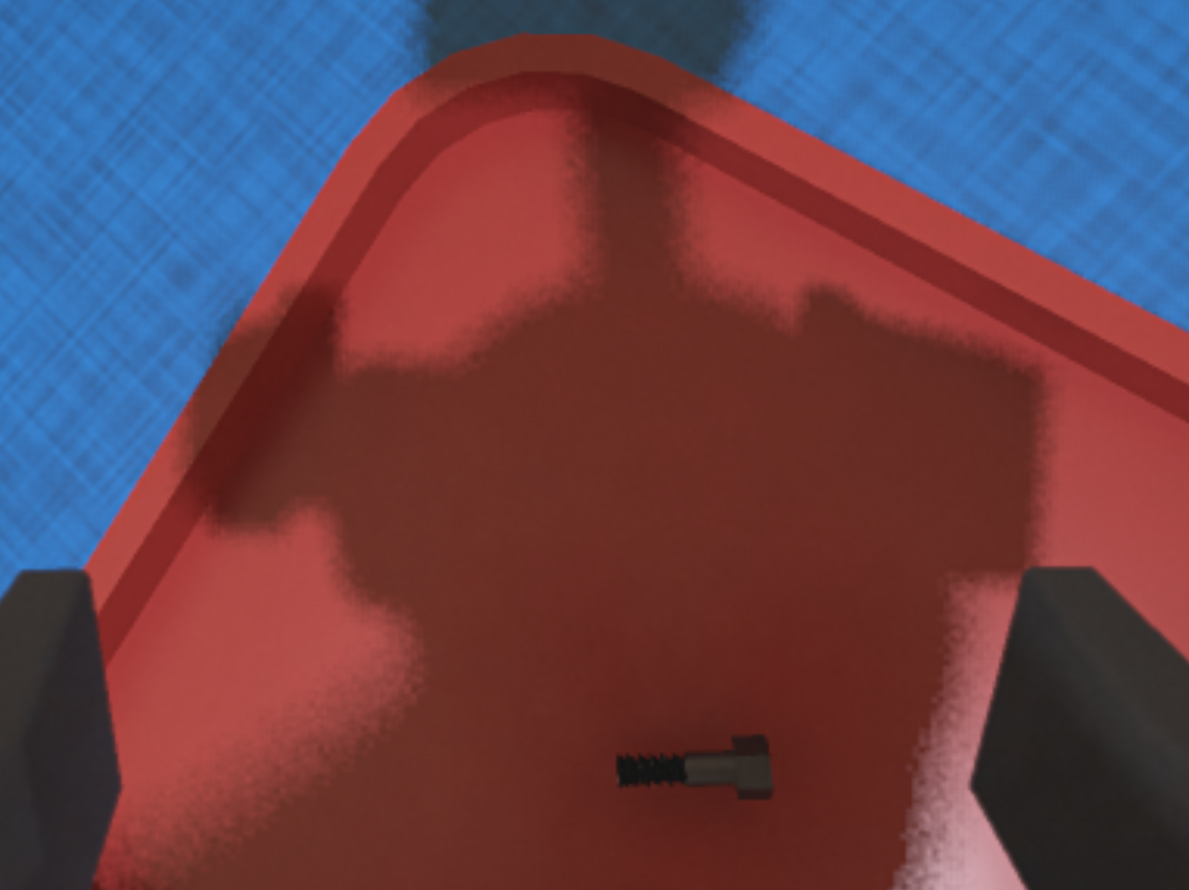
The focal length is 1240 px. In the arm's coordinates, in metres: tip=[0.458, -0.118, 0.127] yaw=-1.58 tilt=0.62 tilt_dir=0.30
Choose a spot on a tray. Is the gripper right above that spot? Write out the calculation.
Tray: at (611, 543)
Spot straight below the gripper: (626, 617)
Gap right in the image ≈ -0.002 m
Gap up in the image ≈ 0.013 m
Image right, in the arm's axes = (cos(yaw), sin(yaw)) = (cos(-1.58), sin(-1.58)) = (-0.009, -1.000)
Image up, in the arm's axes = (-sin(yaw), cos(yaw)) = (1.000, -0.009)
Move = gap right · image right + gap up · image up = -0.002 · (-0.009, -1.000) + 0.013 · (1.000, -0.009) = (0.013, 0.002) m
Goal = tip + move = (0.458, -0.118) + (0.013, 0.002) = (0.471, -0.116) m
Length of the move = √(0.013² + 0.002²) = 0.013 m
Lined up (within 0.02 m)? 0.013 < 0.02, so yes
